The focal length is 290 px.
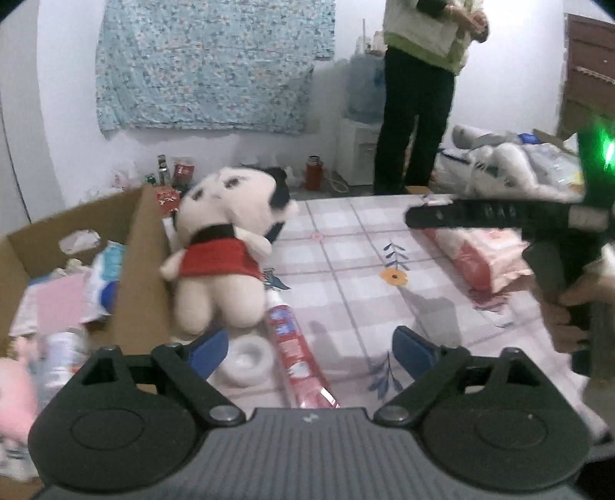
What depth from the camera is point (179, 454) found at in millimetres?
44

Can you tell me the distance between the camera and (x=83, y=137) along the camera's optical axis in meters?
1.060

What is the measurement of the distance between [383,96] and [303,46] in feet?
1.689

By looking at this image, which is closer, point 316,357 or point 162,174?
point 316,357

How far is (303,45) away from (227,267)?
59.75 inches

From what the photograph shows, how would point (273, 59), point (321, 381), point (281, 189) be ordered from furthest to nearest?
point (273, 59) > point (281, 189) > point (321, 381)

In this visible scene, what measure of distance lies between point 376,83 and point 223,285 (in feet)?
4.657

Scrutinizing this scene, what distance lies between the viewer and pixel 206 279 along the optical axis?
0.916 ft

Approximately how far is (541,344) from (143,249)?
479 millimetres

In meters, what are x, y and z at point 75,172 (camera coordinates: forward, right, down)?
(1.054, -1.178, -0.462)

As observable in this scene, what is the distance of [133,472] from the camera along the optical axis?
3.6cm

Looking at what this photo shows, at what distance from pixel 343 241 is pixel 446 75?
910mm

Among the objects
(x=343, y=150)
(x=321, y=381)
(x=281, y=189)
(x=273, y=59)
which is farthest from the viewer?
(x=343, y=150)

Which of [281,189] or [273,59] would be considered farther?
[273,59]

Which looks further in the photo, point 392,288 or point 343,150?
point 343,150

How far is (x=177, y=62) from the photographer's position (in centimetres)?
113.9

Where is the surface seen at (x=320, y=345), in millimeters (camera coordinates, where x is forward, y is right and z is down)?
(275, 13, 80)

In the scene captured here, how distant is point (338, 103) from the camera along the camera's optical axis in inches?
58.43

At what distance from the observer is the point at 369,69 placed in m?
1.200

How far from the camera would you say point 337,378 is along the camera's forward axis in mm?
249

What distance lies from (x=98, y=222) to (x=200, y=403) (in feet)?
1.275

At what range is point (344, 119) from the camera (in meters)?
1.490

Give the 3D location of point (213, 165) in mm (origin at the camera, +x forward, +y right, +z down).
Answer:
(1579, -557, -577)
